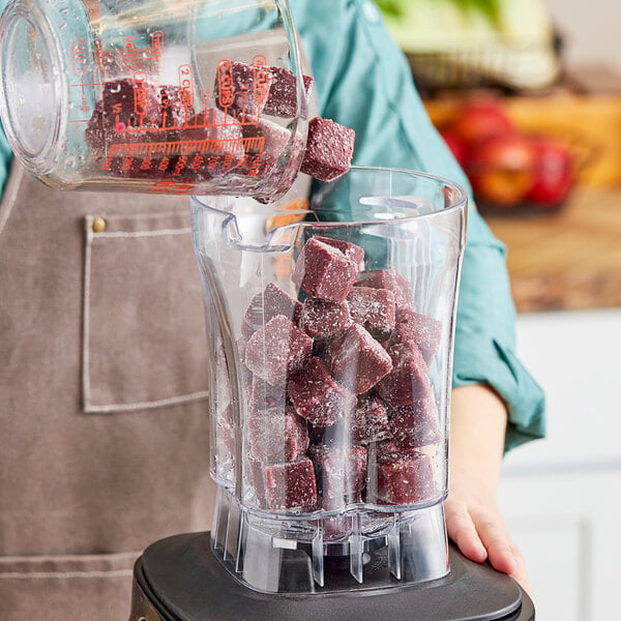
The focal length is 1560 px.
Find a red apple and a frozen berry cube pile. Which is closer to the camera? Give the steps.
Red apple: pixel (502, 169), depth ≈ 188.0 cm
Frozen berry cube pile: pixel (338, 387), depth ≈ 79.6 cm
Comparison: 79.6 < 188.0
Closer to the camera: frozen berry cube pile
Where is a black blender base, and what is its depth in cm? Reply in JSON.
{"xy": [223, 597], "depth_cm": 82.1}
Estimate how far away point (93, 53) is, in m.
0.75
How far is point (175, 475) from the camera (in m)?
1.21
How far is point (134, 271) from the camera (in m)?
1.17
